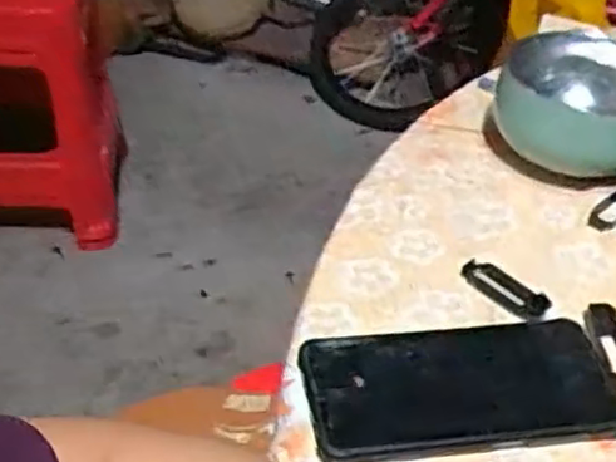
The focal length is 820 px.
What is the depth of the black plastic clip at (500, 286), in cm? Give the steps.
Opposite edges: (462, 266), (545, 315)
Physical size ≈ 5.9 cm
Size in the image = √((545 - 462)² + (315 - 266)²) = 96 px
Distance from the camera = focal length × physical size / size in the image = 820 × 5.9 / 96 = 50.4 cm
